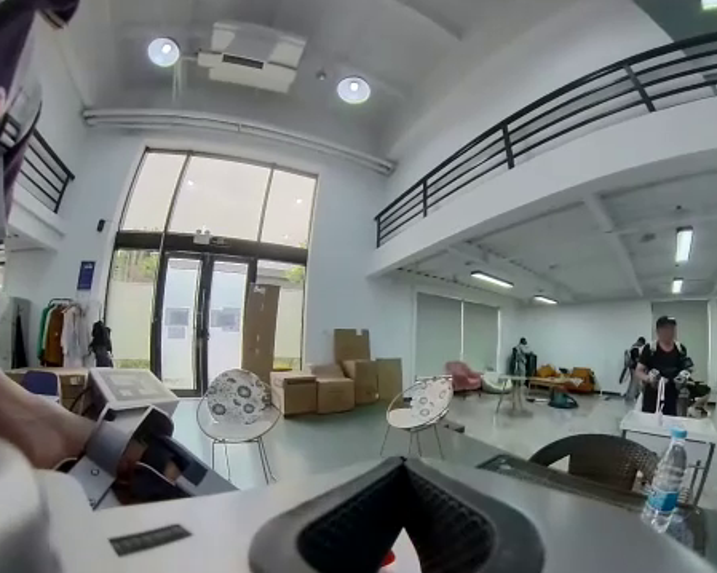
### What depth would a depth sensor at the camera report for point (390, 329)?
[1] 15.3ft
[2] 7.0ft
[1] 15.3ft

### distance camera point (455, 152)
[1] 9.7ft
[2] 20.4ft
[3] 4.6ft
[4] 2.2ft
[1] 9.7ft

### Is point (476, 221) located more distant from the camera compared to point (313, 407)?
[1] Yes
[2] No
[2] No

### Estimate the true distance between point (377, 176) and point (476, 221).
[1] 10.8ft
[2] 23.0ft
[1] 10.8ft

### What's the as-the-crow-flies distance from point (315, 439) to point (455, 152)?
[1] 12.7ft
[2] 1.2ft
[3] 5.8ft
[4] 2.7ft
[1] 12.7ft

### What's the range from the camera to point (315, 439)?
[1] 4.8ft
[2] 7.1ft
[2] 7.1ft

